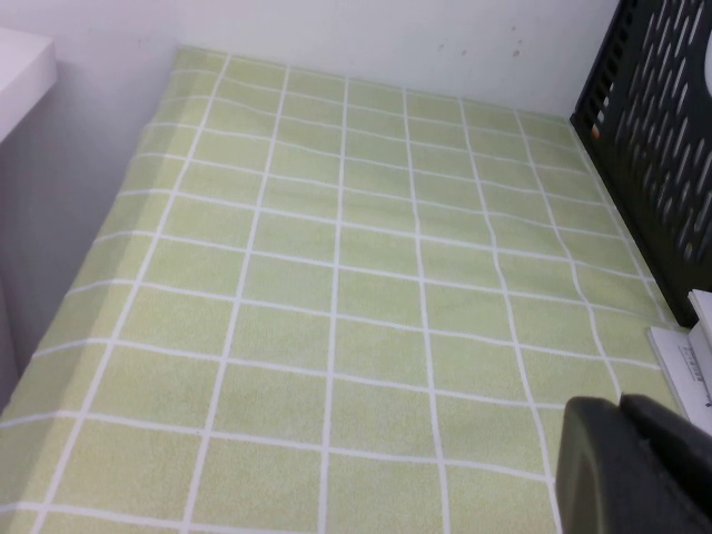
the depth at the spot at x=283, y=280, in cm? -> 35.5 centimeters.
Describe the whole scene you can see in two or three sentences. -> A table covered with a light green cloth with white grid lines fills most of the view, and its middle is empty. A white wall is behind it, with a white ledge-like block at the upper left and a black perforated panel at the right. Below the panel are some white flat items, and a dark gripper part shows at the lower right.
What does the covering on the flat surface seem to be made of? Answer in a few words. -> Woven fabric
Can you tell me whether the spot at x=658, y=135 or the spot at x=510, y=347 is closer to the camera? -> The spot at x=510, y=347.
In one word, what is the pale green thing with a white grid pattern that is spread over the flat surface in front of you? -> Tablecloth
